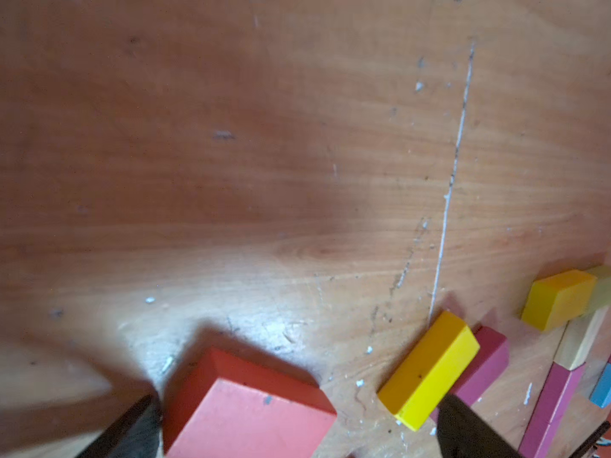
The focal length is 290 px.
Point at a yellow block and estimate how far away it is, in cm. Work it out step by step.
Location: (411, 395)
Edges: (394, 415), (466, 324)
Size in the image = √((466 - 394)² + (415 - 324)²) = 116 px
Actual size ≈ 5.5 cm
Depth = focal length · actual size / size in the image = 290 · 5.5 / 116 = 13.8 cm
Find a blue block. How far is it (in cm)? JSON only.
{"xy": [604, 393], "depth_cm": 37.2}
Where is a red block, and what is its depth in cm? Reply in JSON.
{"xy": [246, 416], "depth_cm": 9.5}
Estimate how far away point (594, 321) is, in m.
0.246
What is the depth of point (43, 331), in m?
0.073
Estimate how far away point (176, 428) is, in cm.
8.8
